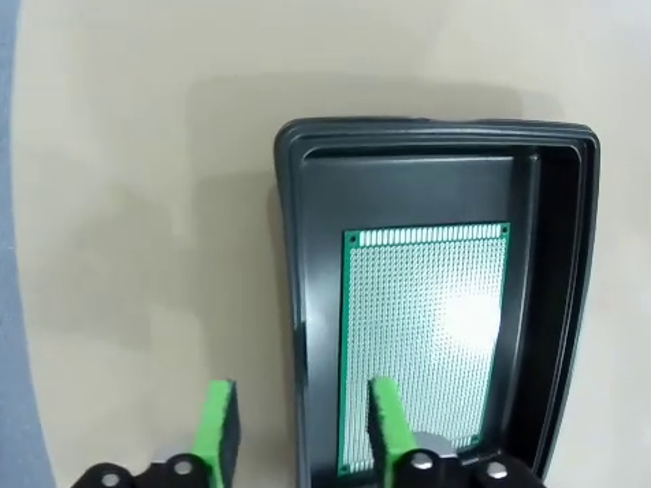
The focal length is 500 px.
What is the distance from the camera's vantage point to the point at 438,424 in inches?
9.05

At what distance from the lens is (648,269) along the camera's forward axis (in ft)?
0.852

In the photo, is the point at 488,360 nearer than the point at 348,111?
No

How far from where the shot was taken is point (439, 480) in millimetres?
108

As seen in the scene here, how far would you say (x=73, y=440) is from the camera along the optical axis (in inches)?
7.09

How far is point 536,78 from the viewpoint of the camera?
0.203 meters

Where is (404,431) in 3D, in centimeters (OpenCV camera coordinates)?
(2.2, 5.2, 13.0)

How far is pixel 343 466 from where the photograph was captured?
220 mm

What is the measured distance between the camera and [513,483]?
104 mm

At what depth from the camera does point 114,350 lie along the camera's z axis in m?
0.177

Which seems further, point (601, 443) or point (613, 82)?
point (601, 443)

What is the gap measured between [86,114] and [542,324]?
0.214m

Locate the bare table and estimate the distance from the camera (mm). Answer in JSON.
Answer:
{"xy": [141, 125], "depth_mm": 160}

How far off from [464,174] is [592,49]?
10.4 centimetres

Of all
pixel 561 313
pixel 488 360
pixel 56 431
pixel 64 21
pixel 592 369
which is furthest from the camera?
pixel 592 369

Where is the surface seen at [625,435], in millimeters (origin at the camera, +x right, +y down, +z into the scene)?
(225, 140, 300)

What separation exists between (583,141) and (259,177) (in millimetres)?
134

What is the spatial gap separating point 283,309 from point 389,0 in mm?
129
